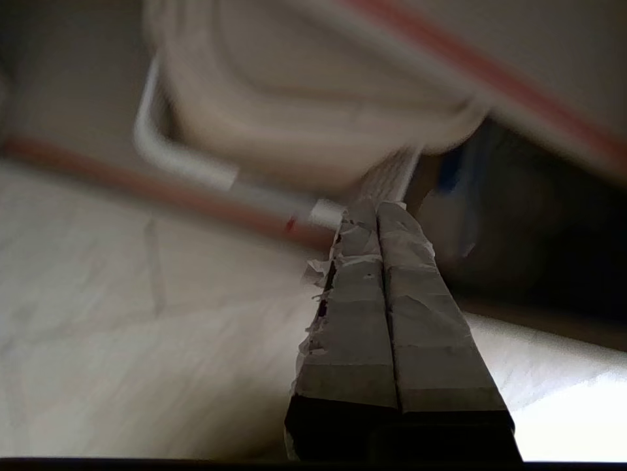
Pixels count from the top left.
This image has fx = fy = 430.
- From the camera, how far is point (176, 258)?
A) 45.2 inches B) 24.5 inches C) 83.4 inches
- B)
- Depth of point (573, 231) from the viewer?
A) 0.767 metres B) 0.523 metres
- B)
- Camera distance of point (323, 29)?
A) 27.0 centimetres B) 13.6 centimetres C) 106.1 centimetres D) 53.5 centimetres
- A)
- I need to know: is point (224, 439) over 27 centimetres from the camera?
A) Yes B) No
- A)
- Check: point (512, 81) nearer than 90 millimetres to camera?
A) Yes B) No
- B)
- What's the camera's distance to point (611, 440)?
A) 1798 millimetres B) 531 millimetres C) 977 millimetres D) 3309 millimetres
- C)
